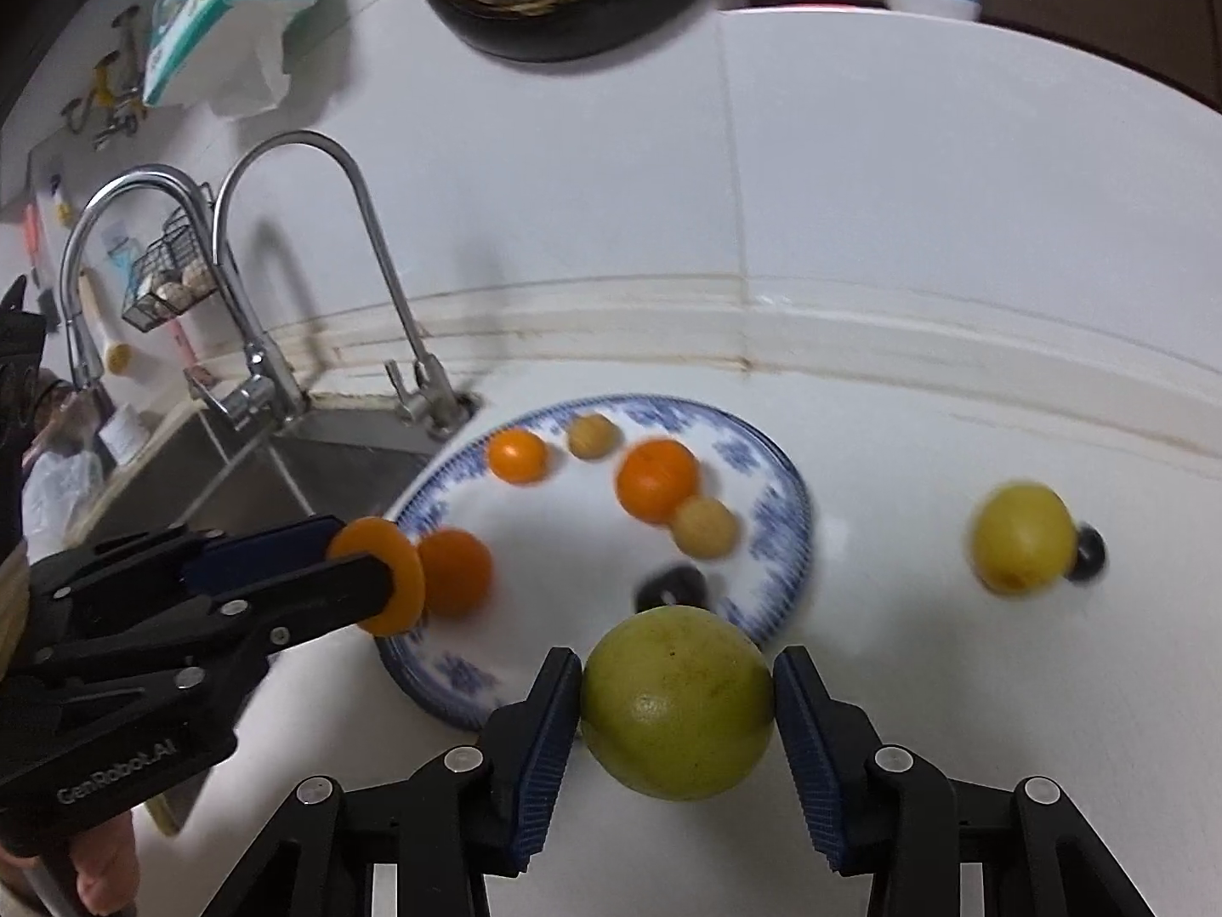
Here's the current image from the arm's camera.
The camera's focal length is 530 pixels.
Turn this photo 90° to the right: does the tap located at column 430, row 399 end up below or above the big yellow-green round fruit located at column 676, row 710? above
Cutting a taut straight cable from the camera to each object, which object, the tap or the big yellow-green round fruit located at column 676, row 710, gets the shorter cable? the big yellow-green round fruit
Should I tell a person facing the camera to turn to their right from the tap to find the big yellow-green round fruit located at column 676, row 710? no
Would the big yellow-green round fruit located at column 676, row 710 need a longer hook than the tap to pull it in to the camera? no
